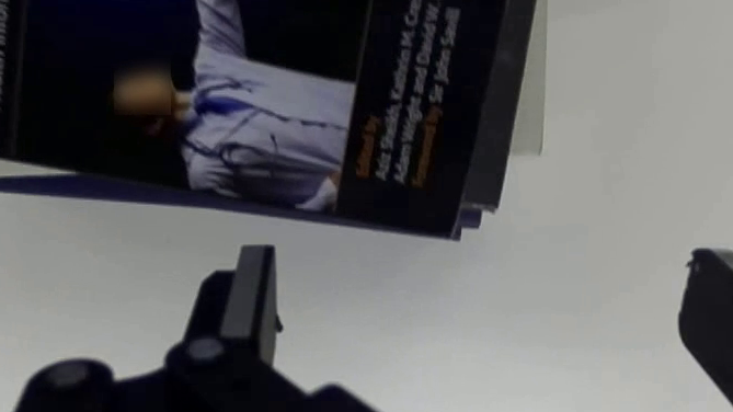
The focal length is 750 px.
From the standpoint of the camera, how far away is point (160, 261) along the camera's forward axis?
38.5 centimetres

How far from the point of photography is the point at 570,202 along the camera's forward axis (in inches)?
14.89

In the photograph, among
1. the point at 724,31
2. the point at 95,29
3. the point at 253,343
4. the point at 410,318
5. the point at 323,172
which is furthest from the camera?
the point at 410,318

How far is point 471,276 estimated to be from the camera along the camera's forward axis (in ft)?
1.277

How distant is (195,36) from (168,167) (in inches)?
1.84

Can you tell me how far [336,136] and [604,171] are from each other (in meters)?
0.172

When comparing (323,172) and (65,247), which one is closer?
(323,172)

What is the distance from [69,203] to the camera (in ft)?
1.232

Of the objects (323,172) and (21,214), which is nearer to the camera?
(323,172)

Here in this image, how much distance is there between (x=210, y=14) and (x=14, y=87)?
0.069 m

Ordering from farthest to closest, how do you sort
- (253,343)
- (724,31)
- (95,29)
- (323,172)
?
(724,31) → (323,172) → (95,29) → (253,343)

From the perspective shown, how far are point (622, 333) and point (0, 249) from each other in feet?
1.071

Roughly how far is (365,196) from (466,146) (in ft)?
0.128

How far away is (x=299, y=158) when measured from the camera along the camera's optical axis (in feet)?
0.852

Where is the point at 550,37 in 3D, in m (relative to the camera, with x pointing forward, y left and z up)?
(0.355, -0.086, 0.079)

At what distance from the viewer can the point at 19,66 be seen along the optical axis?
0.238 metres

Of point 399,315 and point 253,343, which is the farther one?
point 399,315

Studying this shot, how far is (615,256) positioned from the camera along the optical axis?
38.7cm

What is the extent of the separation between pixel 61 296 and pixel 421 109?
0.240 meters

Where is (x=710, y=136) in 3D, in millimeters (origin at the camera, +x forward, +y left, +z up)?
(370, -165, 34)

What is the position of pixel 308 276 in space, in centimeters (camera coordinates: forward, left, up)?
(38.8, 3.0, -3.6)

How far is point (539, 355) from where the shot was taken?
1.320ft

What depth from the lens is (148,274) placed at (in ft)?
1.270
